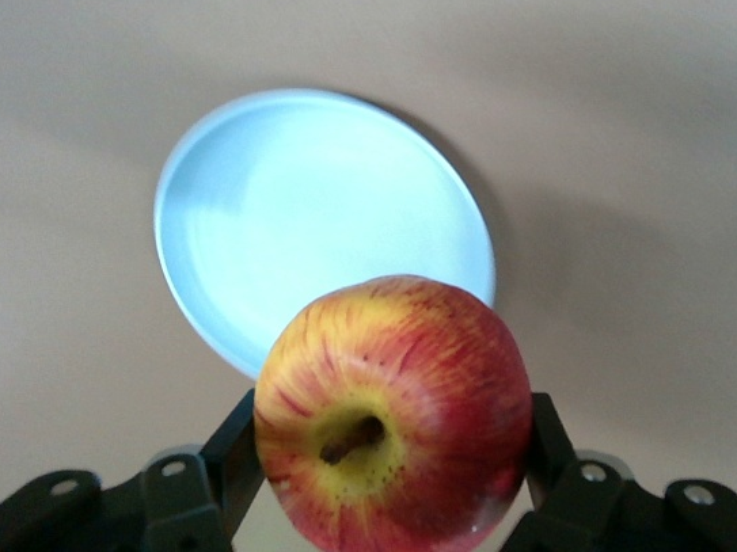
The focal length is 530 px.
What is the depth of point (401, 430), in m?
0.113
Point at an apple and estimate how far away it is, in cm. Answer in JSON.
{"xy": [395, 406], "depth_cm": 11.3}
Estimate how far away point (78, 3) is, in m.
0.283
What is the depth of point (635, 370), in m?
0.330
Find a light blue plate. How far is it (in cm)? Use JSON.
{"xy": [296, 195], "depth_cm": 30.7}
